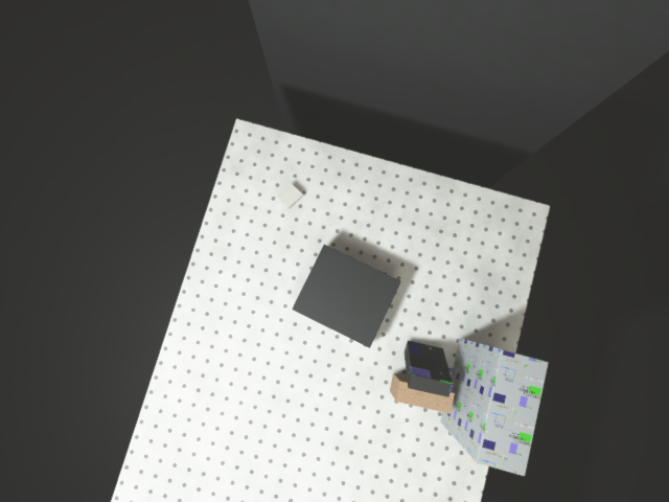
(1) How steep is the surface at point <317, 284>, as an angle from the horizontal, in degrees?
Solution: around 0 deg
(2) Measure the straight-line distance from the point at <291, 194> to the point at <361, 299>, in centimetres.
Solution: around 27 centimetres
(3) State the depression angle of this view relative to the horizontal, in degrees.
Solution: around 83 deg
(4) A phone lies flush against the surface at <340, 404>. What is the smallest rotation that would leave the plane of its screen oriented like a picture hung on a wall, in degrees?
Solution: around 90 deg
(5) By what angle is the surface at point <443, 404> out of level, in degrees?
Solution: around 0 deg
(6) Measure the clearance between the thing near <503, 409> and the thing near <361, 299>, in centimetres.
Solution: around 17 centimetres
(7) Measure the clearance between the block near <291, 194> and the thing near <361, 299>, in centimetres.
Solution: around 11 centimetres
